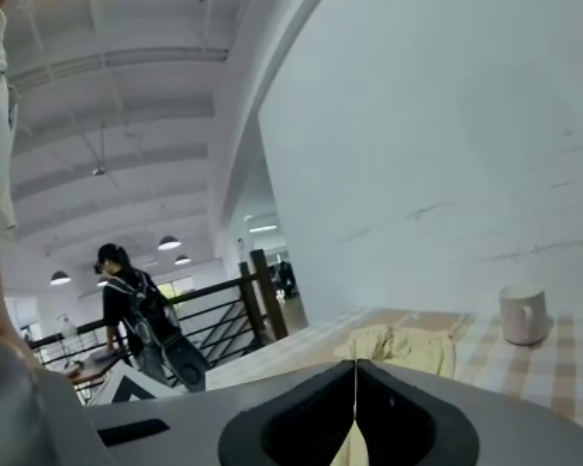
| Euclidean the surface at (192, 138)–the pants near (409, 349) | 463.4 cm |
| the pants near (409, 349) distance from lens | 34.9 cm |
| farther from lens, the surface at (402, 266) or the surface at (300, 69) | the surface at (300, 69) |
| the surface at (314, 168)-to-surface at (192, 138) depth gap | 300.4 cm |
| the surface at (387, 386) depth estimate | 6.7 cm |
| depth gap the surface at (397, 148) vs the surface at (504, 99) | 27.3 cm |
